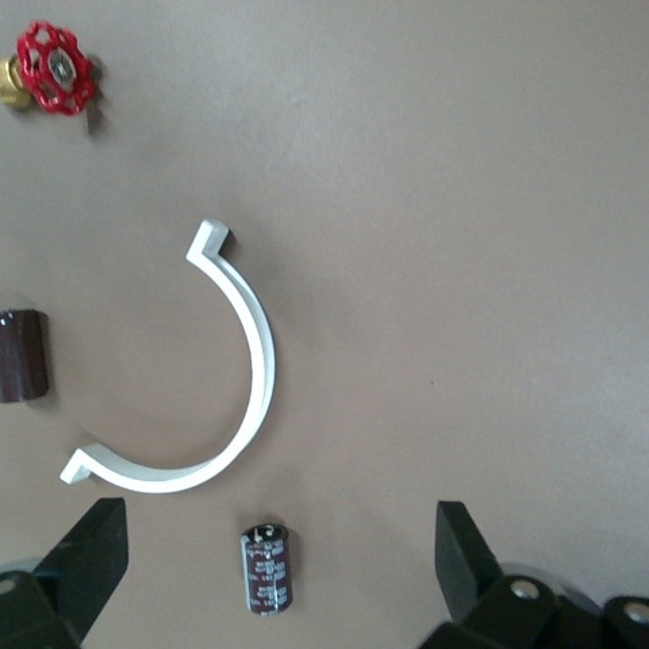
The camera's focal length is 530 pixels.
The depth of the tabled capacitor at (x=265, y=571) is 31.9 cm.
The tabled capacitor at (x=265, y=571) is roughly 2.9 cm across.
